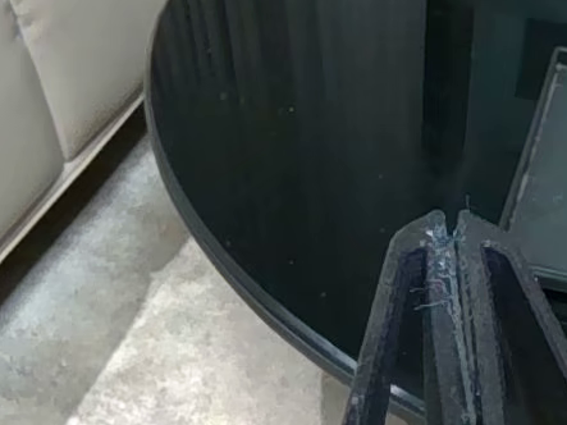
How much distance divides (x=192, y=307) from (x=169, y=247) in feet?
0.391

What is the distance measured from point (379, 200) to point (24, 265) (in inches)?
29.42

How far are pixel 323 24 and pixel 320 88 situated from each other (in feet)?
0.323

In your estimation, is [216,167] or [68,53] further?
[68,53]

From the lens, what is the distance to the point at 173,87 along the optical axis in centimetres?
68.0

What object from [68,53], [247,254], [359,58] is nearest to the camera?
[247,254]

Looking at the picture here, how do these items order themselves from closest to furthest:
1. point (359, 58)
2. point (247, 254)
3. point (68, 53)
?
point (247, 254) < point (359, 58) < point (68, 53)

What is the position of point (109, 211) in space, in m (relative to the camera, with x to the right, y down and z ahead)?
(-0.246, 0.004, 1.240)

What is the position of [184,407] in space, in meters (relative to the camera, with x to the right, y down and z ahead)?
(-0.113, 0.228, 0.972)

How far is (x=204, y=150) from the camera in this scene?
618 mm

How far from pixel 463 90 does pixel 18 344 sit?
2.238ft

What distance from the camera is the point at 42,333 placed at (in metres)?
1.085

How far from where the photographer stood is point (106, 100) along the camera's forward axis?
1.174 m

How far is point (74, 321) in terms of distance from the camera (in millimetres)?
1093

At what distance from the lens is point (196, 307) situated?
108.9 cm

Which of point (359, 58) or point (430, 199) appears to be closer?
point (430, 199)

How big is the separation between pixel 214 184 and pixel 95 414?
1.636ft

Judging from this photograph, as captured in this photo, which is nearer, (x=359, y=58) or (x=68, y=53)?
(x=359, y=58)

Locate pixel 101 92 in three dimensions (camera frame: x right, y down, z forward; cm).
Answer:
(-23.6, -15.3, 115.7)

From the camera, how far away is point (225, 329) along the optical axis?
1.058 meters

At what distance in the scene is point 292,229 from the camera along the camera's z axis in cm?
54.7

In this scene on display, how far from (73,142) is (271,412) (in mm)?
443

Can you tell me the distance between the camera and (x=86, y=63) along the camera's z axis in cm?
110.8
